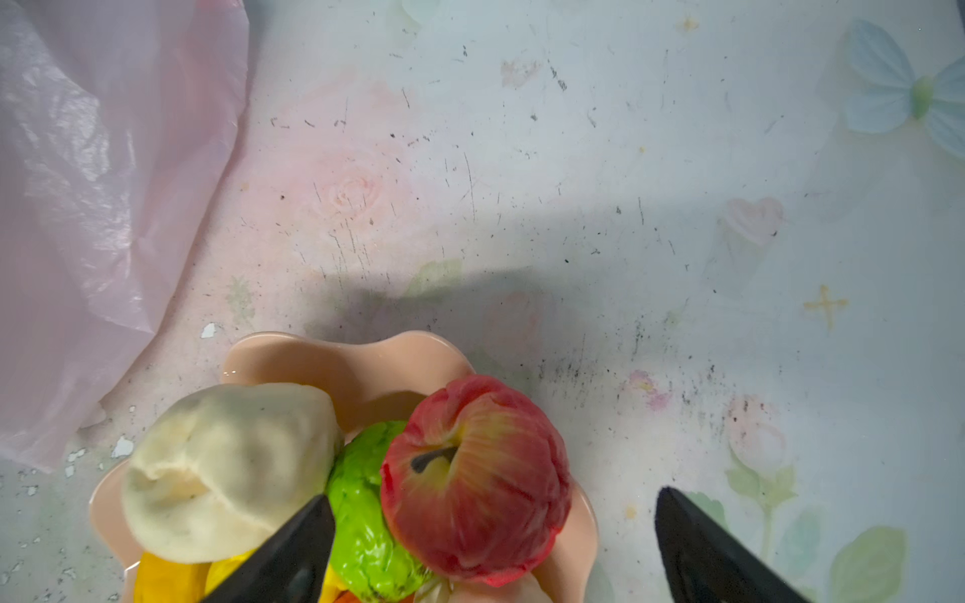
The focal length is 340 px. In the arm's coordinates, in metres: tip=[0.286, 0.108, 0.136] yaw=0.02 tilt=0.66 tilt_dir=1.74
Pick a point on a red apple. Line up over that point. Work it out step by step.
Red apple: at (476, 479)
Going straight down, the gripper lands at: (490, 499)
Gap right in the picture ≈ -0.004 m
Gap up in the picture ≈ 0.005 m
Picture right, in the arm's axes = (cos(yaw), sin(yaw)) = (cos(0.02), sin(0.02)) = (1.000, 0.020)
Picture up, in the arm's axes = (-sin(yaw), cos(yaw)) = (-0.020, 1.000)
Move = gap right × picture right + gap up × picture up = -0.004 × (1.000, 0.020) + 0.005 × (-0.020, 1.000) = (-0.004, 0.005) m
New position = tip + move = (0.286, 0.108) + (-0.004, 0.005) = (0.282, 0.113) m
Distance to move = √((-0.004)² + 0.005²) = 0.006 m
Already lined up (within 0.02 m)? 0.006 < 0.02, so yes
